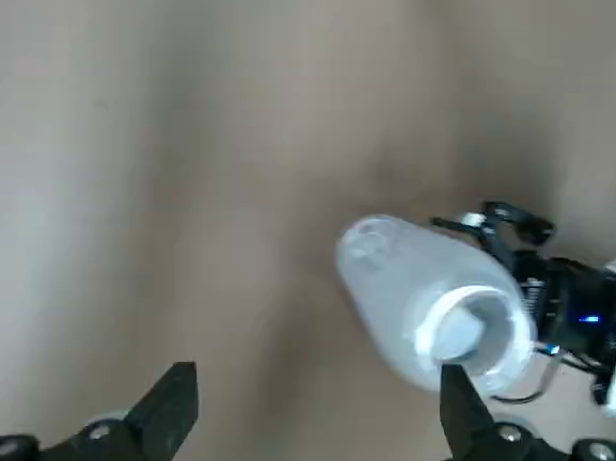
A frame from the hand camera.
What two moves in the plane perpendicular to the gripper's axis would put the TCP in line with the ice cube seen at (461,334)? right by 88 mm, down by 34 mm
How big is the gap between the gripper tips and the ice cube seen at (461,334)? 159 mm
